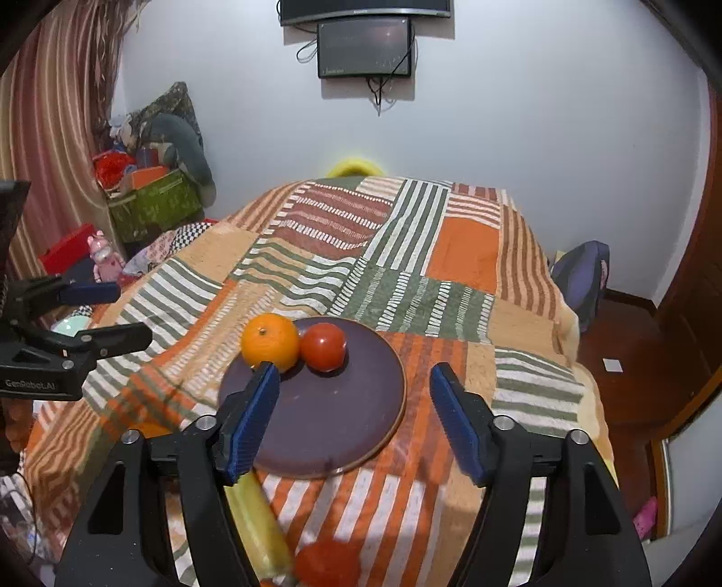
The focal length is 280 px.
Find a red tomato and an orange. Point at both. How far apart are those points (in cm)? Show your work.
Red tomato: pixel (324, 341), depth ≈ 27.5 cm
Orange: pixel (269, 337), depth ≈ 26.9 cm
Difference in the image plane ≈ 5.5 cm
Depth difference = 27.5 - 26.9 = 0.6 cm
Distance = sqrt(difference in the image plane^2 + depth difference^2) = sqrt(5.5^2 + 0.6^2) = 5.5 cm
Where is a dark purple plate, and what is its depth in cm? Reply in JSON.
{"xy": [329, 422], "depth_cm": 24.4}
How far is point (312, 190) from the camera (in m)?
0.54
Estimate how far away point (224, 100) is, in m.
1.06
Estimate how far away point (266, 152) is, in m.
1.24
